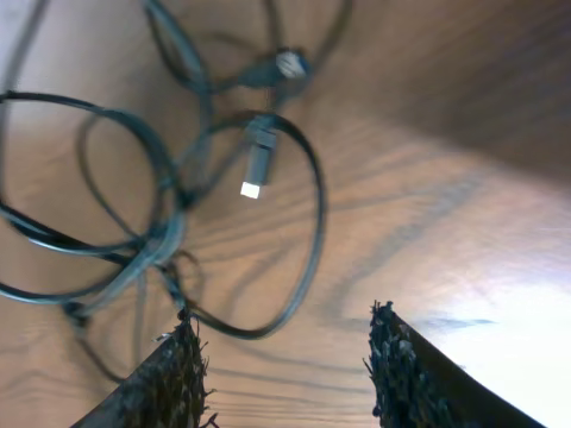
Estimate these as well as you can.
**Question:** Pixel x=475, y=401: more than 4 cm from the lens or not?
**Answer:** yep

**Question:** Pixel x=331, y=263: more than 10 cm from the lens or not?
**Answer:** yep

**Question:** Pixel x=13, y=159: more than 20 cm from the lens or not?
**Answer:** yep

**Question:** Pixel x=493, y=94: more than 30 cm from the lens or not?
**Answer:** nope

**Question:** Pixel x=227, y=134: more than 40 cm from the lens or not?
**Answer:** nope

**Question:** Pixel x=485, y=265: more than 36 cm from the lens or not?
**Answer:** nope

**Question:** Find the distance between pixel x=187, y=145 and the camera. Tell me briefly.
**Answer:** Close to 28.8 cm.

**Question:** Next, the distance between pixel x=331, y=263 and pixel x=485, y=265. Tell me briefly.
**Answer:** 7.9 cm

